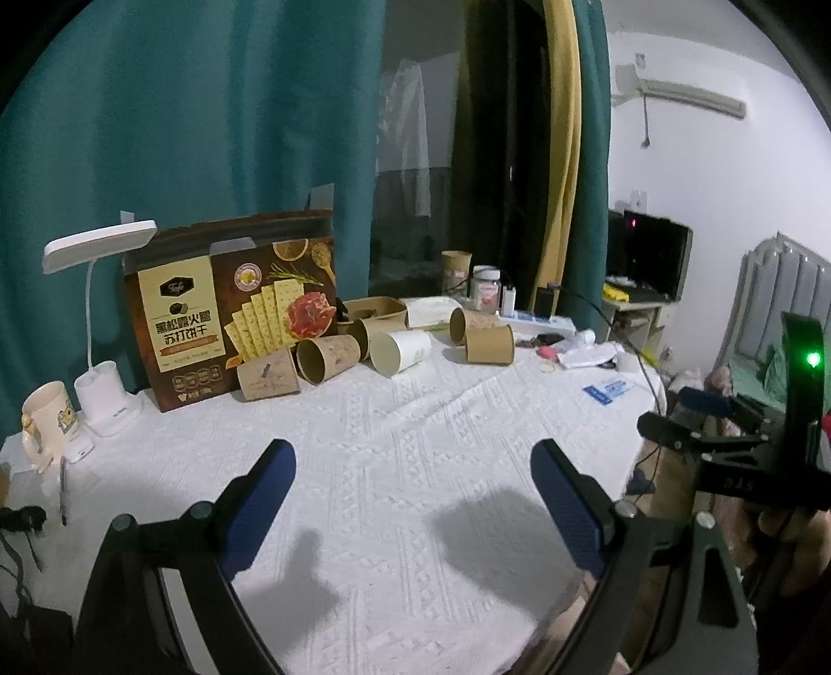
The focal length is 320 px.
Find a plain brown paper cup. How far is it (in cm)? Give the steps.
Location: (321, 357)
Opposite edges: (326, 337), (331, 377)
Span in pixels = √((331 - 326)² + (377 - 337)²) = 40 px
True span ≈ 6.1 cm
Depth = focal length × true span / span in pixels = 320 × 6.1 / 40 = 48.8 cm
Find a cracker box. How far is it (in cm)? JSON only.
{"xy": [223, 294], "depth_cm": 38.9}
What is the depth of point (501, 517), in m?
0.276
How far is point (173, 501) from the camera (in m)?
0.246
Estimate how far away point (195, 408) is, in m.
0.397
